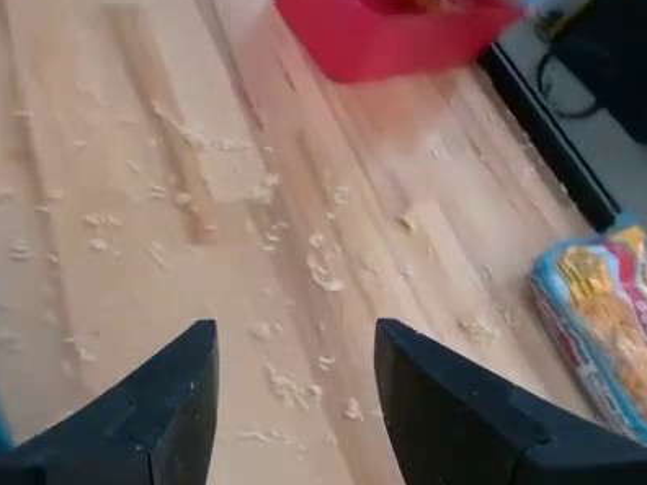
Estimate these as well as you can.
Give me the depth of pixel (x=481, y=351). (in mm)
335 millimeters.

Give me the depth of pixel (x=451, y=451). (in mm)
79 millimeters.

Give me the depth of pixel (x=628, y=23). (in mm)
2096 millimeters.

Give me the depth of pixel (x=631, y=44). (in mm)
2119 millimeters.

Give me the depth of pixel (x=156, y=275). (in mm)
271 millimeters.

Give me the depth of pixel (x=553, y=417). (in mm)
71 millimeters.

